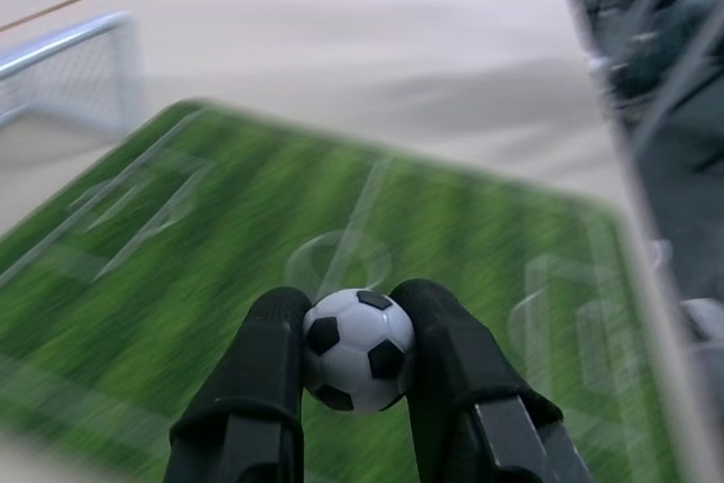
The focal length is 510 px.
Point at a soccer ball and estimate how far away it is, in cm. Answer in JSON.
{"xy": [356, 350], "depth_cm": 8.0}
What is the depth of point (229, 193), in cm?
23.5
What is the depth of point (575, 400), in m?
0.16
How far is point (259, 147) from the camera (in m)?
0.27
